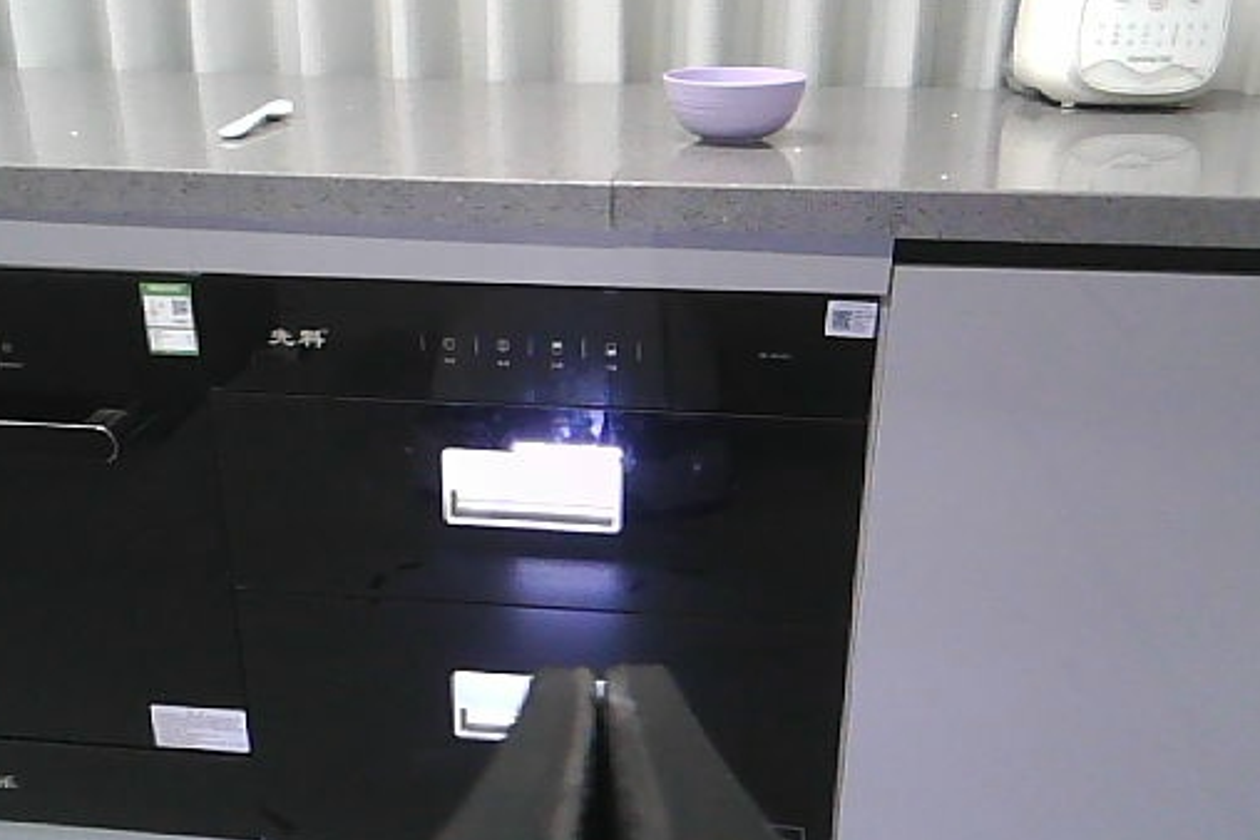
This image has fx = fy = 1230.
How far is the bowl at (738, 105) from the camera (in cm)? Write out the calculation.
Actual span ≈ 11.2 cm
Edge pixels: (672, 105), (796, 105)
Span in pixels = 796 - 672 = 124 px
Depth = focal length × actual span / span in pixels = 1230 × 11.2 / 124 = 111.1 cm
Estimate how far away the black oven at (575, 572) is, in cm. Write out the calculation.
Actual span ≈ 57.7 cm
Edge pixels: (235, 558), (851, 584)
Span in pixels = √((851 - 235)² + (584 - 558)²) = 617 px
Depth = focal length × actual span / span in pixels = 1230 × 57.7 / 617 = 115.0 cm
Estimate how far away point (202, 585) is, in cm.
119.8
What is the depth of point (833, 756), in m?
1.195
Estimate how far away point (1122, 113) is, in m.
1.312
